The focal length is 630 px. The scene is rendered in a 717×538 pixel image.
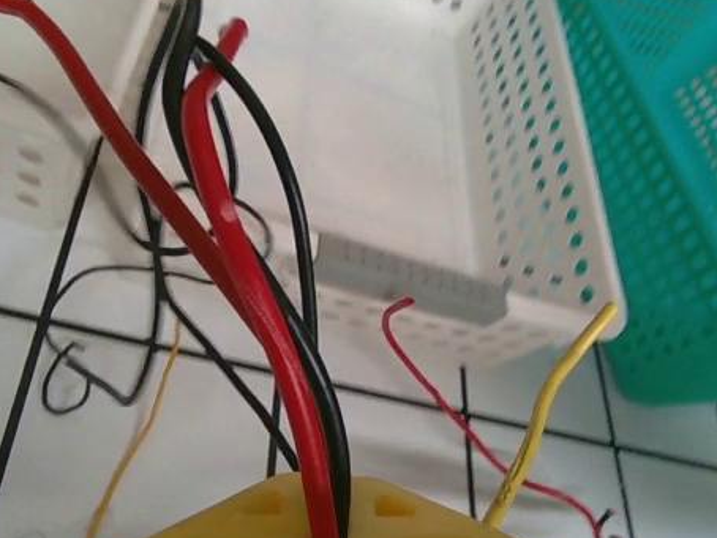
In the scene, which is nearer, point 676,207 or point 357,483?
point 357,483

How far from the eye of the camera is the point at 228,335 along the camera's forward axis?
0.269 m

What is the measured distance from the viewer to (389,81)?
0.403 metres

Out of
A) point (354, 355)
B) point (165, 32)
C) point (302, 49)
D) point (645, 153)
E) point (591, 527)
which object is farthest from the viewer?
point (302, 49)

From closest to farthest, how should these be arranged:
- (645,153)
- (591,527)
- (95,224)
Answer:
(95,224)
(591,527)
(645,153)

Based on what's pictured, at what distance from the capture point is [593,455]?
0.341 meters

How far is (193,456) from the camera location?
237 millimetres

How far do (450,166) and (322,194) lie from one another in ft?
0.328

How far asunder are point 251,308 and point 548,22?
361 mm

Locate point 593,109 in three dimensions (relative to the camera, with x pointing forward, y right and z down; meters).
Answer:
(0.374, 0.135, -0.092)

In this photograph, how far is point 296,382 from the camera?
6.6cm

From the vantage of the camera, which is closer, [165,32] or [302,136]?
[165,32]

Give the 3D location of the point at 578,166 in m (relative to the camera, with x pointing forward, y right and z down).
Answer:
(0.316, 0.108, -0.050)

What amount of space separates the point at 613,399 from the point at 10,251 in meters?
0.324

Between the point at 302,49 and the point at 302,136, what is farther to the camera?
the point at 302,49

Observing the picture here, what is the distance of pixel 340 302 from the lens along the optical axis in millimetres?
254

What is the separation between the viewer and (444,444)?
0.297m

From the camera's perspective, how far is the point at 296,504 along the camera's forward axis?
0.260 ft

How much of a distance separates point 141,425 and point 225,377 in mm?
40

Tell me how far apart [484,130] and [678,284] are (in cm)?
14.5

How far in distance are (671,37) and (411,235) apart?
0.341 metres

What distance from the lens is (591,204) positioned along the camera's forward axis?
30.2 cm

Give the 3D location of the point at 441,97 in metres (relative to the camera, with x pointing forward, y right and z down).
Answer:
(0.421, 0.054, -0.114)
